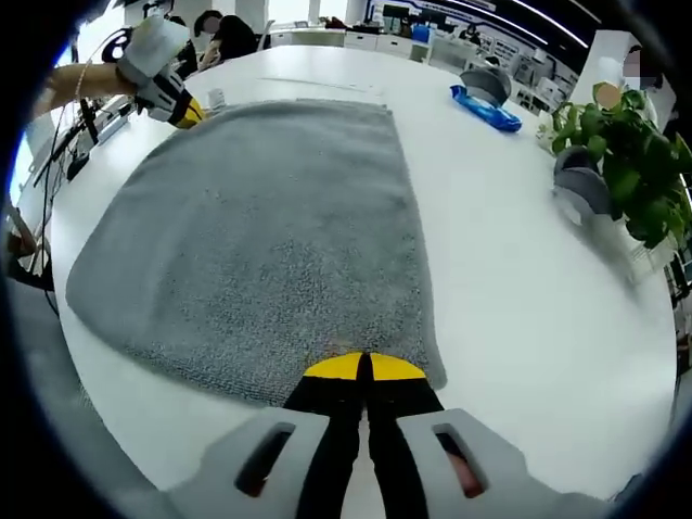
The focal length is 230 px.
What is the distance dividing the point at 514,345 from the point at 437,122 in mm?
321

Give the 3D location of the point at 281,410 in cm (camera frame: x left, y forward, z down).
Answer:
(2.2, 6.2, 5.0)

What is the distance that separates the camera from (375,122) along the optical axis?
0.244 metres

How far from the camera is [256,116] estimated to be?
0.220 metres

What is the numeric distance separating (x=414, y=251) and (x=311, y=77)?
451 millimetres

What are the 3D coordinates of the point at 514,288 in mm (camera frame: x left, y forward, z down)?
(-138, 151, 25)

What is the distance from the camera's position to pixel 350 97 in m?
0.307

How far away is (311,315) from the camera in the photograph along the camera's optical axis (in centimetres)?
12.2

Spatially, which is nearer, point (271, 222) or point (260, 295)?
point (260, 295)

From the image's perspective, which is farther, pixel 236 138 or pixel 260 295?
pixel 236 138

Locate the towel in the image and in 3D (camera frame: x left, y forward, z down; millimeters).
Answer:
(271, 227), at (50, 148, -21)

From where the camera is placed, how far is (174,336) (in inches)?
4.10

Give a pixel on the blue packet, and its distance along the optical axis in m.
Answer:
(485, 110), 0.324 m

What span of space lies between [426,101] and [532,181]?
9.57 inches

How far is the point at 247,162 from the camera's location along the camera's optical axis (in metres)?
0.179

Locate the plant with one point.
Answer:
[623,162]

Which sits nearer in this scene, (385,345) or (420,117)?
(385,345)

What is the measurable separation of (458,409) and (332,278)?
0.096 metres

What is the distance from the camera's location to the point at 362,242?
5.84 inches

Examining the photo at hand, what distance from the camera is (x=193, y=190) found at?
0.159m
